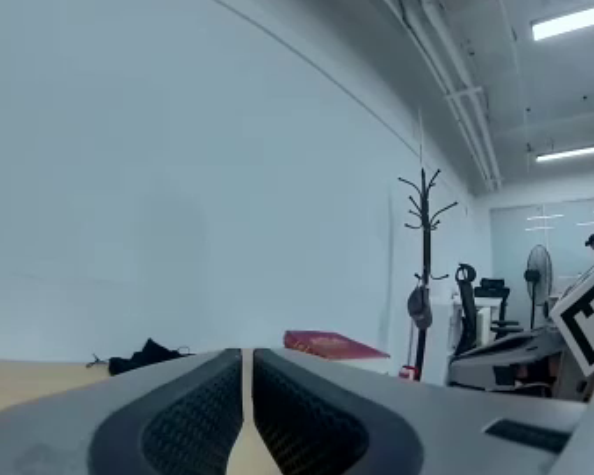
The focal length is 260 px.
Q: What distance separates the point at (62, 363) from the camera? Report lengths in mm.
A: It's about 457 mm away.
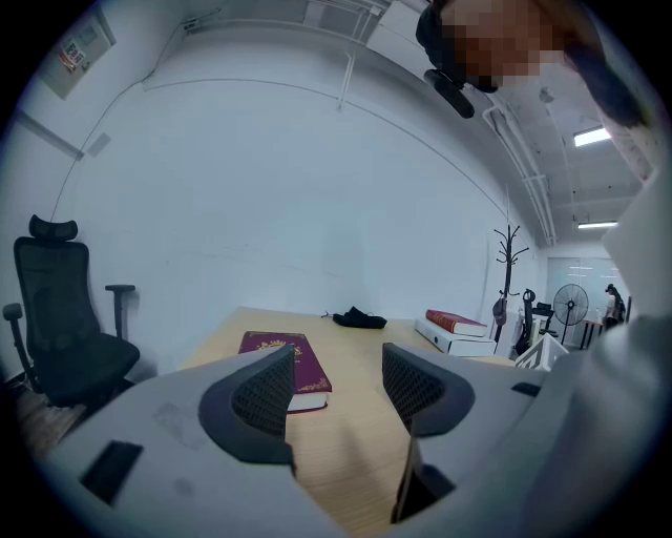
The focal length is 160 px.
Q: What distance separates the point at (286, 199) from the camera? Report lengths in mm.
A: It's about 692 mm away.
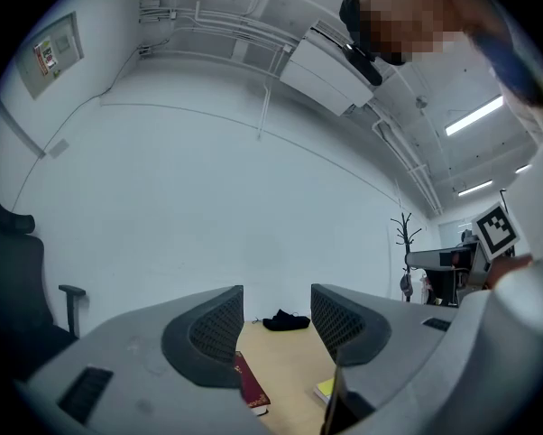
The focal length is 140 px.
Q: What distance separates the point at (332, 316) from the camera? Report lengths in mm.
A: It's about 66 mm away.
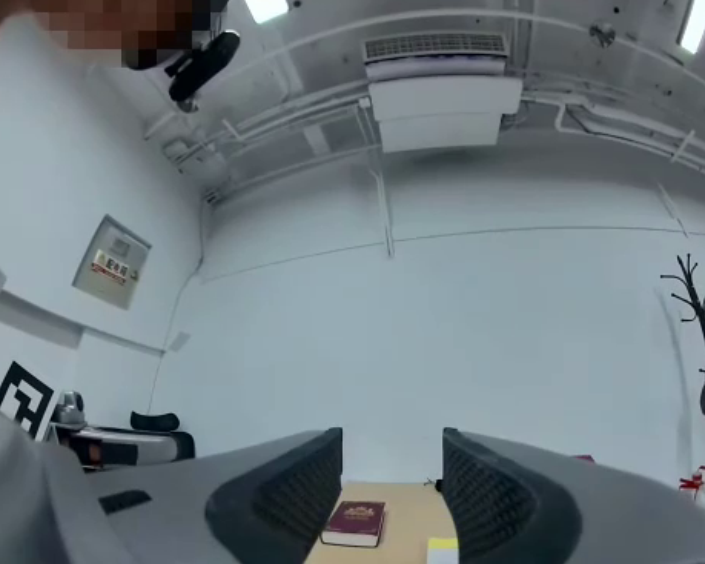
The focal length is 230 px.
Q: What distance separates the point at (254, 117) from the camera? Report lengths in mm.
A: It's about 1612 mm away.
